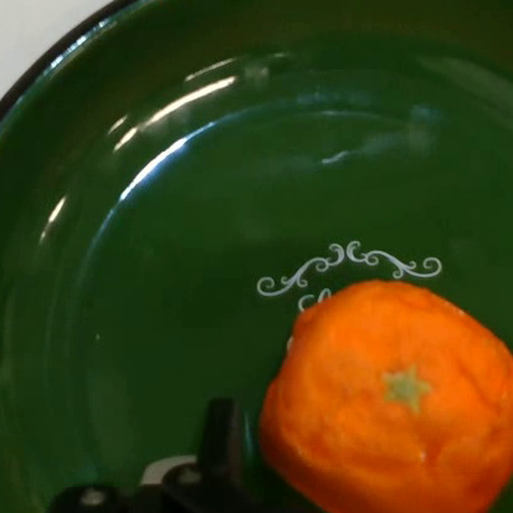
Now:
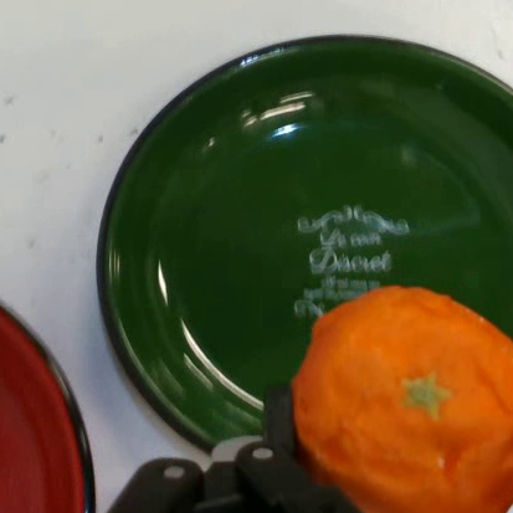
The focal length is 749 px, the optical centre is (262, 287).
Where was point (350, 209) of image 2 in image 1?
[341, 248]
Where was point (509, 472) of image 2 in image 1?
moved
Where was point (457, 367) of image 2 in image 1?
moved
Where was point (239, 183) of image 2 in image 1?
[147, 227]
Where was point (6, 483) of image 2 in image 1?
out of view
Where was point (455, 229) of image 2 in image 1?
out of view
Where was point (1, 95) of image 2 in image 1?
out of view
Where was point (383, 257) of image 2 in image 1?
hidden
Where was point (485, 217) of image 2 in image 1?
out of view
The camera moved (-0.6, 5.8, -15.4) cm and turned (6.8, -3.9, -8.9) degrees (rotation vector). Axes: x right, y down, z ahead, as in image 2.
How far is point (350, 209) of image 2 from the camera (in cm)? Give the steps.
Same point in image 1: (341, 248)
Lens distortion: small
With the camera's turn undone = (341, 248) rotated by (-6.8, 3.9, 8.9) degrees = (391, 354)
Parallax in y = 354 - 209 = 145 px
Pixels from centre = 354 - 287 = 67 px
Depth = (focal length · move down - pixels from centre · move ahead) / parallax = (749 · 5.8 - 67 · (-15.4)) / 145 = (4344.2 - (-1031.8)) / 145 = 5376 / 145 = 37.1 cm
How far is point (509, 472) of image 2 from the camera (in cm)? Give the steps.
Same point in image 1: it moved, so can't triangulate
Depth ≈ 14.4 cm
